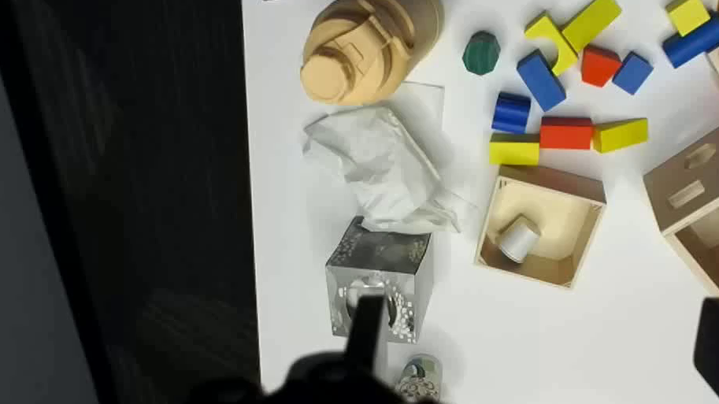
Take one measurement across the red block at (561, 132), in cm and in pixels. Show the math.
Actual size ≈ 6.0 cm
Endpoints: (540, 132), (593, 134)
Size in pixels = √((593 - 540)² + (134 - 132)²) = 53 px
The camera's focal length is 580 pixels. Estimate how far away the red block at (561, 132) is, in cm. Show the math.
Depth = focal length · actual size / size in pixels = 580 · 6.0 / 53 = 65.7 cm
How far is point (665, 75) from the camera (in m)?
0.650
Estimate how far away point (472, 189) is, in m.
0.766
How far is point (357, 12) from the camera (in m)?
0.510
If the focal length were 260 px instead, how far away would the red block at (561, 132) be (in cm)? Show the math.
Depth = focal length · actual size / size in pixels = 260 · 6.0 / 53 = 29.4 cm
